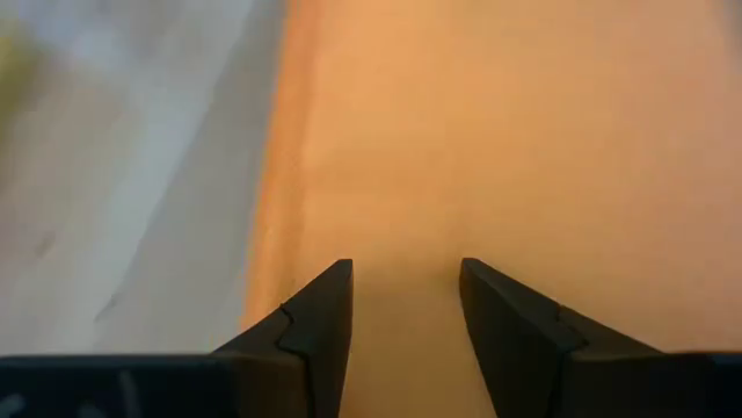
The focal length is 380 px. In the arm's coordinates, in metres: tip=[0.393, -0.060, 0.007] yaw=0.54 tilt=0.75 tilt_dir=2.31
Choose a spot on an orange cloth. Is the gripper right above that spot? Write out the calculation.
Orange cloth: pixel (506, 132)
Where the gripper would land: (410, 282)
Offset right in the image ≈ 0.034 m
Offset up in the image ≈ 0.049 m
Image right, in the arm's axes = (cos(yaw), sin(yaw)) = (cos(0.54), sin(0.54)) = (0.858, 0.514)
Image up, in the arm's axes = (-sin(yaw), cos(yaw)) = (-0.514, 0.858)
Move = offset right * image right + offset up * image up = 0.034 * (0.858, 0.514) + 0.049 * (-0.514, 0.858) = (0.004, 0.060) m
Target = tip + move = (0.393, -0.060) + (0.004, 0.060) = (0.397, 0.000) m
Length of the move = sqrt(0.004^2 + 0.060^2) = 0.060 m
Lined up (within 0.02 m)? 0.060 >= 0.02, so no
